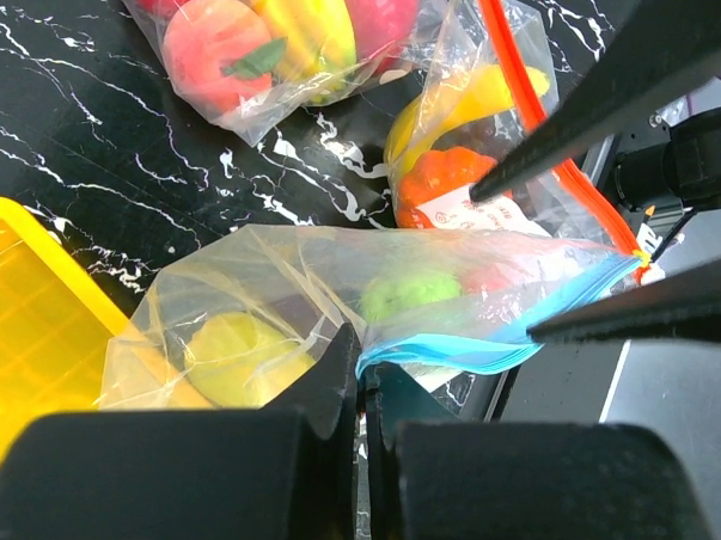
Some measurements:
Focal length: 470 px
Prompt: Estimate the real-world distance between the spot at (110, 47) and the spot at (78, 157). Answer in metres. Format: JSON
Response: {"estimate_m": 0.086}

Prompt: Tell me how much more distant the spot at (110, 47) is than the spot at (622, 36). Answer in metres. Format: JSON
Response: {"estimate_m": 0.257}

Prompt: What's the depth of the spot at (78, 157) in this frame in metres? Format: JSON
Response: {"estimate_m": 0.334}

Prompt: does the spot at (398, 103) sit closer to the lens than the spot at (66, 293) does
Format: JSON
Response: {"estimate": false}

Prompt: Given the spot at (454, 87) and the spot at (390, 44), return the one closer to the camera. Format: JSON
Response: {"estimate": "spot at (454, 87)"}

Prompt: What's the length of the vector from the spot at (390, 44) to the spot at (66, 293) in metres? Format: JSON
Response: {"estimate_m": 0.287}

